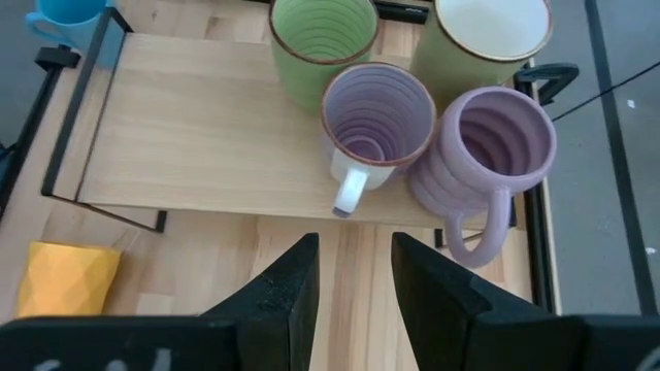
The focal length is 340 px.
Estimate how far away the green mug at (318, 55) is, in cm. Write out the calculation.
Actual size ≈ 7.6 cm
Edges: (273, 55), (369, 55)
Apparent size = 369 - 273 = 96 px
Depth = focal length · actual size / apparent size = 340 · 7.6 / 96 = 26.9 cm
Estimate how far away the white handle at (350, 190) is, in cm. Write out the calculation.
Actual size ≈ 4.0 cm
Edges: (339, 216), (359, 169)
Apparent size = √((359 - 339)² + (216 - 169)²) = 51 px
Depth = focal length · actual size / apparent size = 340 · 4.0 / 51 = 26.7 cm
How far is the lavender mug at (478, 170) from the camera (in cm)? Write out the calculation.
Actual size ≈ 12.6 cm
Edges: (445, 226), (524, 95)
Apparent size = √((524 - 445)² + (226 - 95)²) = 153 px
Depth = focal length · actual size / apparent size = 340 · 12.6 / 153 = 28.0 cm
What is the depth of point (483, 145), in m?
0.300
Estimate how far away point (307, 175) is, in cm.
33.5
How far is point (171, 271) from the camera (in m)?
0.433
